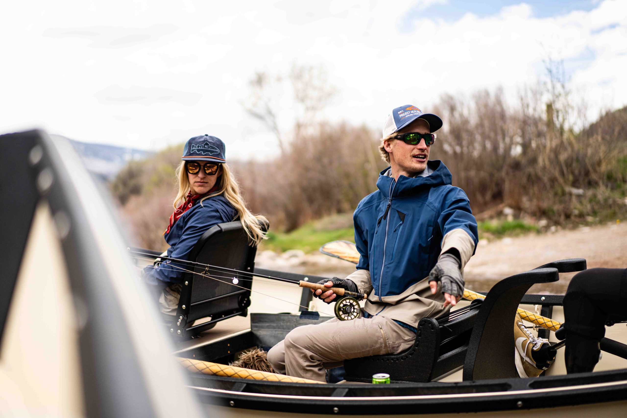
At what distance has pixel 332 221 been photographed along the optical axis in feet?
48.1

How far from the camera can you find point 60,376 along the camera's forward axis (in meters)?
0.77

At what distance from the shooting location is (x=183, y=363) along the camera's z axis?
110 inches

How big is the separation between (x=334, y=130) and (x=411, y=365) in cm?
1411

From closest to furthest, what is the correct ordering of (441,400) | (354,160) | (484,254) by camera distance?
(441,400), (484,254), (354,160)

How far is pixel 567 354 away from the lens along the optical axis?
2279 mm

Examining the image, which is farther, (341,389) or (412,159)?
(412,159)

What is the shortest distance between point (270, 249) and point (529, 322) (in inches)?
446

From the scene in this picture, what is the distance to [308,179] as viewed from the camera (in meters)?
15.8

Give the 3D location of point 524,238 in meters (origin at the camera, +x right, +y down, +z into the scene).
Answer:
(4.13, 0.59, 10.05)

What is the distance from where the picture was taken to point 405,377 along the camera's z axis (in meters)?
2.51

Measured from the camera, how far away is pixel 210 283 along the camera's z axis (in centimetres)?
342

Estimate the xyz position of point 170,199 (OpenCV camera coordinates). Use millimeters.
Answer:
(-3755, -251, 13453)

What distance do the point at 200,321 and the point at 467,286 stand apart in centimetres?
534

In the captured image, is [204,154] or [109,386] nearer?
[109,386]

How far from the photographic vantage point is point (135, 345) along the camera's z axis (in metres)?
0.75

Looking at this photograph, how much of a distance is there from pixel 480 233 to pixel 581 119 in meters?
3.03

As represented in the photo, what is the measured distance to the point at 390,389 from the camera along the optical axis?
2201 mm

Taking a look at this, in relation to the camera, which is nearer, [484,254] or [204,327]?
[204,327]

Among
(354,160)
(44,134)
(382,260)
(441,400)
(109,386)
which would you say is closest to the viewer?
(109,386)

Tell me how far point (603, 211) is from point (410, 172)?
336 inches

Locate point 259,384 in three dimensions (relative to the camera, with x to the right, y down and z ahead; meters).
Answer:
(-0.26, 0.85, 2.49)

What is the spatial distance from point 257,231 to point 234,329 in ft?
3.02
